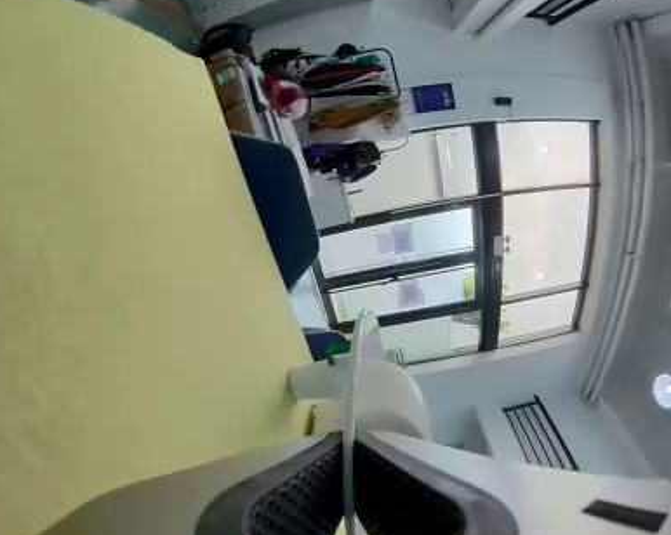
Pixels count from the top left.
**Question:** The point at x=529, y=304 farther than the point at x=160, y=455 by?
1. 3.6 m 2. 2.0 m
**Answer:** 1.

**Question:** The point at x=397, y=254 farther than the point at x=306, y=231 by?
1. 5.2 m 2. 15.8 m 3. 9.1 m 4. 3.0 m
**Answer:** 4.

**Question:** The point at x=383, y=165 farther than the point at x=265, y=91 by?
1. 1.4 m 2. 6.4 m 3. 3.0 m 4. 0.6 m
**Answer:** 1.

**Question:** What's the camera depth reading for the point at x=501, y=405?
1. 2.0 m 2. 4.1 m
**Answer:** 2.

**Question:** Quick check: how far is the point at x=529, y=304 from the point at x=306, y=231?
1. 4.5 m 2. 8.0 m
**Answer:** 1.

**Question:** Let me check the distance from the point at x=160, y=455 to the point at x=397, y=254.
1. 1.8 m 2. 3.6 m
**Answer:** 2.

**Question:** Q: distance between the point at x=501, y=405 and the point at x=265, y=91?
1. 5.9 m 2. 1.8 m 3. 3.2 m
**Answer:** 1.

